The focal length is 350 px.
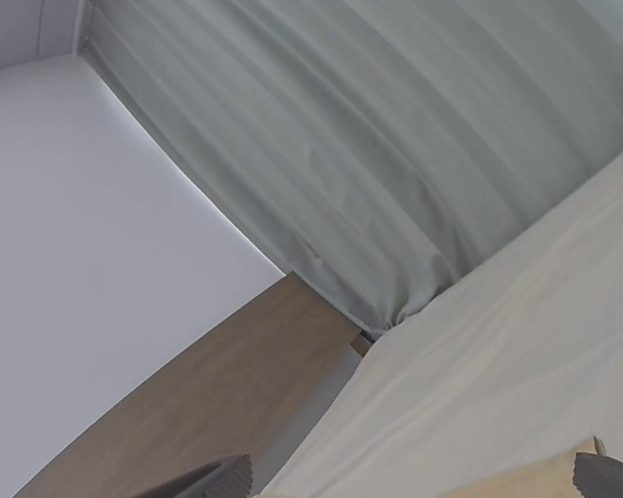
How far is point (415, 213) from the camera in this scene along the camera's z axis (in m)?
1.075

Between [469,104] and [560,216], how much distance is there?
1.306 ft

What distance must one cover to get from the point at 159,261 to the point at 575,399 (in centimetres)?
144.7

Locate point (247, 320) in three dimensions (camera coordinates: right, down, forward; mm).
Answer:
(-239, 255, 1281)

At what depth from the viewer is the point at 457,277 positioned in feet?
3.497

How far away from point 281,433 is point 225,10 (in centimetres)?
151.2

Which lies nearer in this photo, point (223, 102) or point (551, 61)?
point (551, 61)

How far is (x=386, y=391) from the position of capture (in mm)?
710

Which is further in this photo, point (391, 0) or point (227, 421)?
point (227, 421)

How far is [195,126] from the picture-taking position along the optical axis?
1517 millimetres

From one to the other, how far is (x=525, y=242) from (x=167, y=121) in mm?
1601

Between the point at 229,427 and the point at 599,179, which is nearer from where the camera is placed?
the point at 599,179

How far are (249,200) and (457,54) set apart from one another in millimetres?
993

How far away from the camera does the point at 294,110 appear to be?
47.48 inches

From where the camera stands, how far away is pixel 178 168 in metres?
1.742

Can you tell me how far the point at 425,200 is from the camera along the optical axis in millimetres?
1073

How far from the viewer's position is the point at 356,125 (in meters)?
1.108

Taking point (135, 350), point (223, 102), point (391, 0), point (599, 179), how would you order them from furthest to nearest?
1. point (223, 102)
2. point (135, 350)
3. point (391, 0)
4. point (599, 179)

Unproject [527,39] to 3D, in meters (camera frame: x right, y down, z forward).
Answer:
(0.497, -0.546, 0.685)

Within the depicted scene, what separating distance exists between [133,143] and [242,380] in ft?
4.367

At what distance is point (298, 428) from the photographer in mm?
1094

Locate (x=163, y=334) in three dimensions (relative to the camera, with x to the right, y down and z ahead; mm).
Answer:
(-534, 287, 1212)

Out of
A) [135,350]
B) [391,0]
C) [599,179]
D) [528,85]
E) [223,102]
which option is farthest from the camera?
[223,102]
